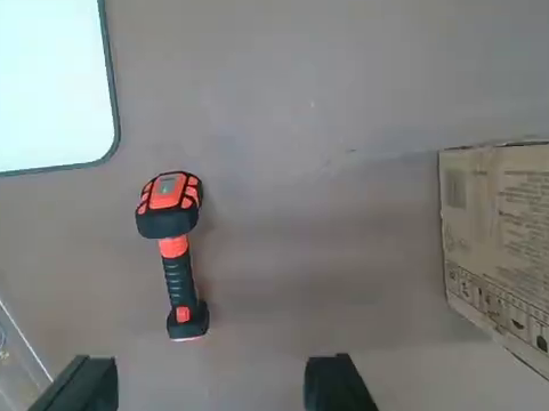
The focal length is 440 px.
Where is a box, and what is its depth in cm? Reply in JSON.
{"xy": [521, 200], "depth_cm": 37.7}
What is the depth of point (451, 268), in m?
0.537
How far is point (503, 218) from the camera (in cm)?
40.6
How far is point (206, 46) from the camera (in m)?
0.535
